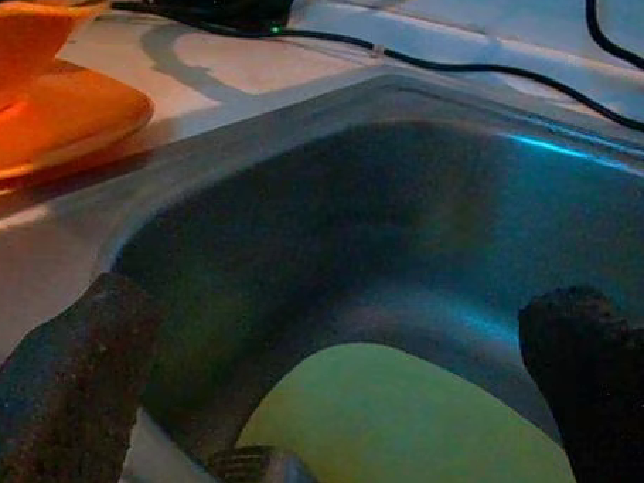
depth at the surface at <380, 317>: 17 in.
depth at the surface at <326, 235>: 15 in.
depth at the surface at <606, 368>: 3 in.
